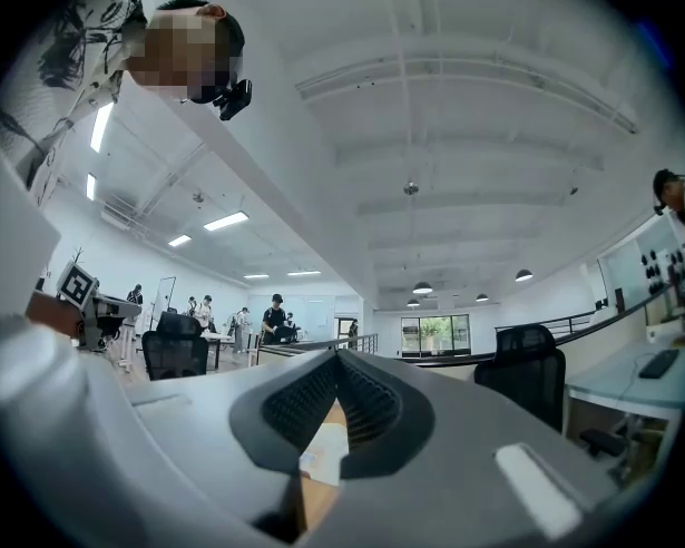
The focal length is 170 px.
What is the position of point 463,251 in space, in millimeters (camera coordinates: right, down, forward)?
(3524, -642, 4282)

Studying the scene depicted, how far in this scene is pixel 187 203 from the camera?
2799 millimetres

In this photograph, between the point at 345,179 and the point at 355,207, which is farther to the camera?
the point at 355,207

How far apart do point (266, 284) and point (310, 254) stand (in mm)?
2324

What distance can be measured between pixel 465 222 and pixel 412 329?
3.800 metres

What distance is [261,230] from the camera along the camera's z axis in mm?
4055

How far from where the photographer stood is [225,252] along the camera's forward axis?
5037 mm

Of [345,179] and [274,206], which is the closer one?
[274,206]

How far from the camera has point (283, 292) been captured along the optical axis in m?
6.010

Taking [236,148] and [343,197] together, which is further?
[343,197]

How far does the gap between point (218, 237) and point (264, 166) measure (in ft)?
14.637

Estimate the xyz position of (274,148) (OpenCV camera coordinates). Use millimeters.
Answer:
(-538, -997, 1095)

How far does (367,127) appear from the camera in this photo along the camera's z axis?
6.042 feet

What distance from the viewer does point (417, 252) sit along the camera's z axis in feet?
14.858

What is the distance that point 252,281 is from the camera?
20.388 ft

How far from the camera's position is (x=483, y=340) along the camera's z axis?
4.642 meters

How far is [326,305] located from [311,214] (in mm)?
4342
